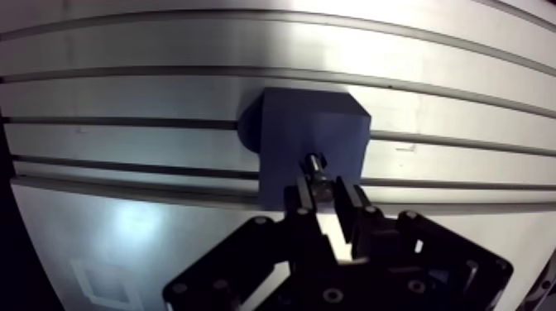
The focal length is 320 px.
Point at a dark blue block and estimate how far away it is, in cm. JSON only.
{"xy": [310, 132], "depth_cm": 21.4}
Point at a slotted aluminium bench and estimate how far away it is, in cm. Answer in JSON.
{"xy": [124, 90], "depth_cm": 27.2}
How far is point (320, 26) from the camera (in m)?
0.246
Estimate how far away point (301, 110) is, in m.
0.212
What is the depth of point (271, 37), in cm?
25.2
